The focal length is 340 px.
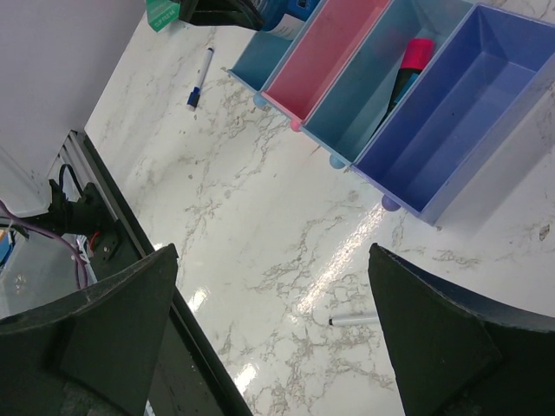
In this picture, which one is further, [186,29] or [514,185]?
[186,29]

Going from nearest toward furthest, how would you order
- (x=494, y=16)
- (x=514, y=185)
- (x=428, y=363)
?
(x=428, y=363) < (x=494, y=16) < (x=514, y=185)

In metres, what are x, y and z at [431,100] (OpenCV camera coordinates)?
(0.147, -0.102, 0.319)

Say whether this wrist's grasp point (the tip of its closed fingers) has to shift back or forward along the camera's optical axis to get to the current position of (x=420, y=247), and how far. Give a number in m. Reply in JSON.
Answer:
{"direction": "forward", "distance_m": 0.185}

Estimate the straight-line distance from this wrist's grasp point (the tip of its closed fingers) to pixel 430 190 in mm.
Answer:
244

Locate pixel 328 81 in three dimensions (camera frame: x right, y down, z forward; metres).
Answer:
(0.066, -0.159, 0.425)

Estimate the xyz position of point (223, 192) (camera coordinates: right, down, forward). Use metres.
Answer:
(-0.078, -0.024, 0.503)

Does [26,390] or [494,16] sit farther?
[494,16]

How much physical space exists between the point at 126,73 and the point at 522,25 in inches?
28.48

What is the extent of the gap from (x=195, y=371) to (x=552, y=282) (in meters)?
0.426

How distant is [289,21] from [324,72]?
79 millimetres

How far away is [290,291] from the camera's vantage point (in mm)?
409

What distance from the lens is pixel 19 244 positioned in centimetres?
91.1

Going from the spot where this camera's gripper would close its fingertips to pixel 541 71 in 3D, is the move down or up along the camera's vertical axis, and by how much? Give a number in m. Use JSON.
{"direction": "up", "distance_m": 0.120}

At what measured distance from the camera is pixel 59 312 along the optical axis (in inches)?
3.13

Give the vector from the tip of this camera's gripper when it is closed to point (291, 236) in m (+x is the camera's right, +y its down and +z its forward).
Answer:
(0.021, 0.013, 0.273)

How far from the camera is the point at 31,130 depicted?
0.798 metres

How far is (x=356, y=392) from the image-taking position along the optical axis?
34.5 cm

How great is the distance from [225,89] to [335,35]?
0.688 ft

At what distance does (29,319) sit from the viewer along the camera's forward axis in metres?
0.074

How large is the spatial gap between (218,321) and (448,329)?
1.386 feet

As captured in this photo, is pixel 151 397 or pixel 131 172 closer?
pixel 151 397

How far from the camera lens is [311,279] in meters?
0.396

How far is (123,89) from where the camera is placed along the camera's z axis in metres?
0.732

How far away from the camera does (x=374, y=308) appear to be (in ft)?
1.147

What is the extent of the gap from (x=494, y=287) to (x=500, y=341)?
278mm

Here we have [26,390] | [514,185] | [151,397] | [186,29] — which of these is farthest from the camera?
[186,29]
